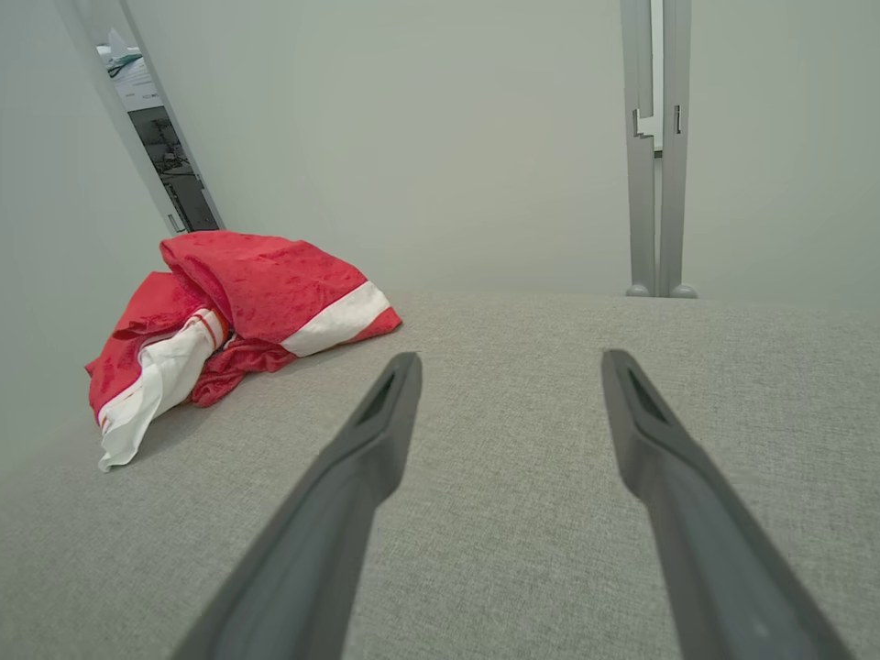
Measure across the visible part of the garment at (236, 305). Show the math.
Physical size ≈ 25.1 cm
Opposite edges: (90, 379), (334, 257)
Apparent size = √((334 - 90)² + (379 - 257)²) = 273 px
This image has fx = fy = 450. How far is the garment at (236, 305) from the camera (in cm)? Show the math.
Distance = focal length · physical size / apparent size = 450 · 25.1 / 273 = 41.4 cm
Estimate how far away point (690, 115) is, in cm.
59.0
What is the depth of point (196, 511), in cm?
28.9
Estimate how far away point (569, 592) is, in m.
0.200
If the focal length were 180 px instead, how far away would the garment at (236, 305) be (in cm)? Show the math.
Distance = focal length · physical size / apparent size = 180 · 25.1 / 273 = 16.5 cm
